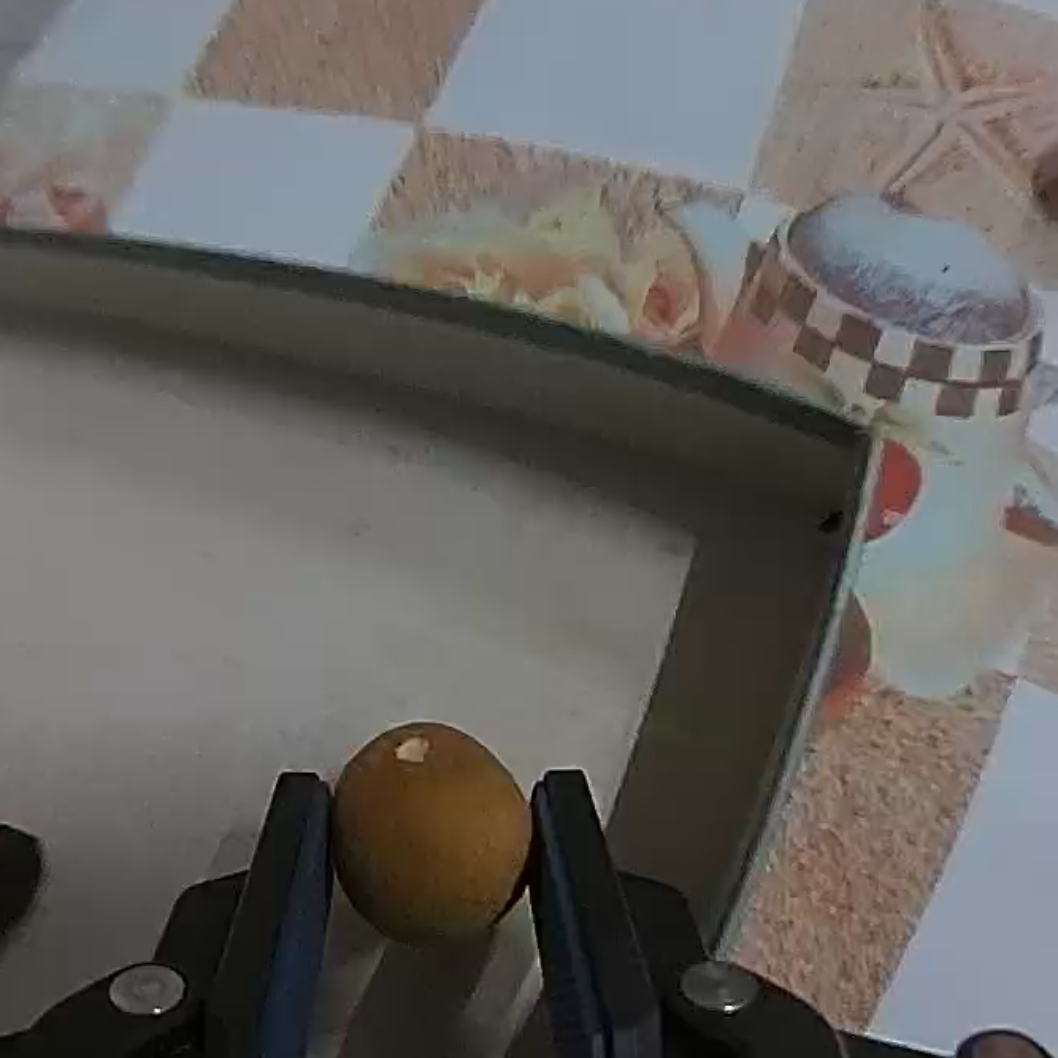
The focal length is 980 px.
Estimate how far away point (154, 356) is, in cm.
18.9
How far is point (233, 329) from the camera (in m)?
0.173
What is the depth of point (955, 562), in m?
0.134
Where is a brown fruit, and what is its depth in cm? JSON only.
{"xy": [430, 830], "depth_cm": 10.4}
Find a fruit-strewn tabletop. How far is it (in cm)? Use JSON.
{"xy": [609, 0], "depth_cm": 17.4}
